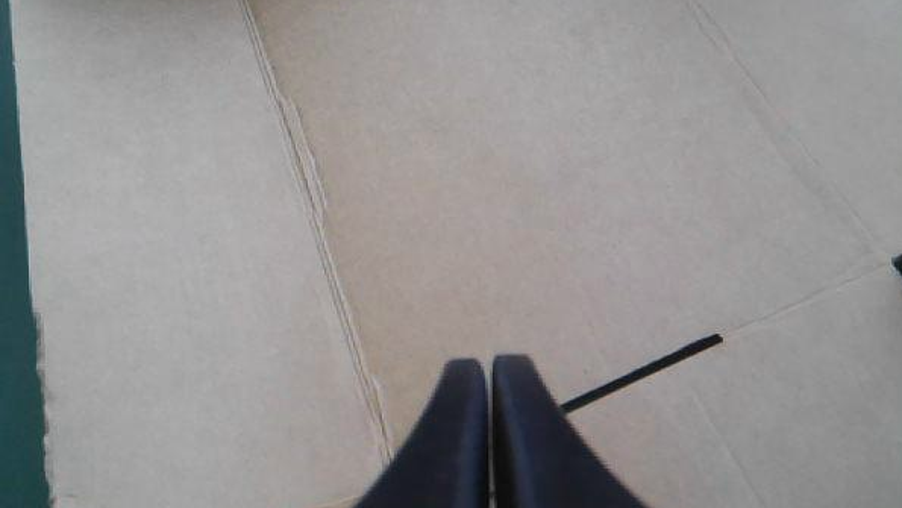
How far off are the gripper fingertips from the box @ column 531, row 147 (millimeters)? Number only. 225
